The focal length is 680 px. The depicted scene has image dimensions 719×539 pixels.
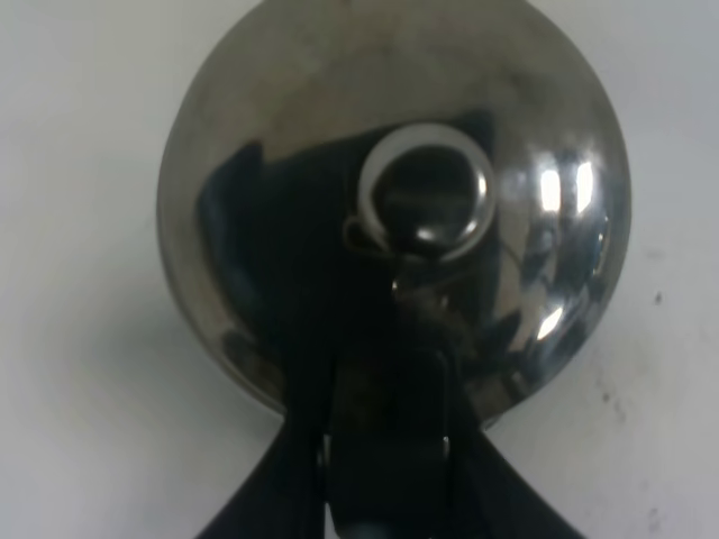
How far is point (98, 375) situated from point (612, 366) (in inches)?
6.14

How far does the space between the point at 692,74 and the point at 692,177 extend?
38 millimetres

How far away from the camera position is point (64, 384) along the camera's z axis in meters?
0.21

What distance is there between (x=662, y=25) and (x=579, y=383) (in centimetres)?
12.8

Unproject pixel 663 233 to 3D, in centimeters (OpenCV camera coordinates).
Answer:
(9.4, -1.0, 21.2)

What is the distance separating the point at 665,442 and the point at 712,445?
0.042 feet

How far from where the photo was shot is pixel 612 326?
20.4 cm

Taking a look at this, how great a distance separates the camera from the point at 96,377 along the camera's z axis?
0.704ft

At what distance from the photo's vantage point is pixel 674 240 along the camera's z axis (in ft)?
0.69

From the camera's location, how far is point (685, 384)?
19.8 centimetres

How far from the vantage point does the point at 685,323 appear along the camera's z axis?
203 mm

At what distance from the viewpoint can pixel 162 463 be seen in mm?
204

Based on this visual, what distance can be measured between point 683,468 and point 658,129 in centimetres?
10.6

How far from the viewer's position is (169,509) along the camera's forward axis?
19.9cm

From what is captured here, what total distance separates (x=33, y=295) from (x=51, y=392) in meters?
0.03

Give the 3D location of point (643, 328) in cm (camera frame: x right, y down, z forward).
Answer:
(8.4, 1.9, 20.4)

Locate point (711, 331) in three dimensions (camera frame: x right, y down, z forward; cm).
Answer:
(10.4, 2.0, 20.2)

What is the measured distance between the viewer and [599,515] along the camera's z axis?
0.19 metres
